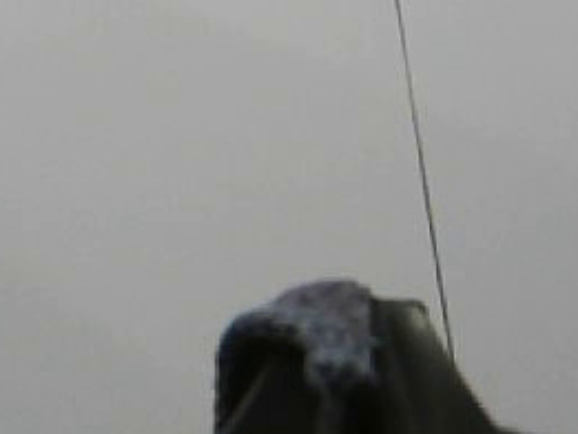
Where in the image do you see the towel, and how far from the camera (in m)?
[326, 324], 0.110 m

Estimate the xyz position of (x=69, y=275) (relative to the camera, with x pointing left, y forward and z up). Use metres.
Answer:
(0.159, 0.819, -0.041)

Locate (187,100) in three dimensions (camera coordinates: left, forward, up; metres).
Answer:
(0.080, 0.857, 0.091)

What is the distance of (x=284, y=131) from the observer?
87.2cm

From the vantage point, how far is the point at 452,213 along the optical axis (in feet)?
2.946

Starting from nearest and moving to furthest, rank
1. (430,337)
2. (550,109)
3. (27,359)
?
(430,337) → (27,359) → (550,109)

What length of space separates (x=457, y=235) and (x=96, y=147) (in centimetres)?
29.8

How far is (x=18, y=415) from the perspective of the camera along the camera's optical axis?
0.798 m

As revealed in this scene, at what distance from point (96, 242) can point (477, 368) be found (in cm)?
31.5

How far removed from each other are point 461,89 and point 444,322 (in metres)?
0.196

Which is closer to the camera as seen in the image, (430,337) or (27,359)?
(430,337)

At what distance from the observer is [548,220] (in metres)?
0.919

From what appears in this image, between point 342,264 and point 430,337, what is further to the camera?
point 342,264

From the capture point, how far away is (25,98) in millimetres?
827

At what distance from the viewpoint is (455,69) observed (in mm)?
918

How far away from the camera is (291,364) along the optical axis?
10.2 cm

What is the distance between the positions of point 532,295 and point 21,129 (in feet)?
1.404

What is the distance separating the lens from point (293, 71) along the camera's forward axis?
880 millimetres
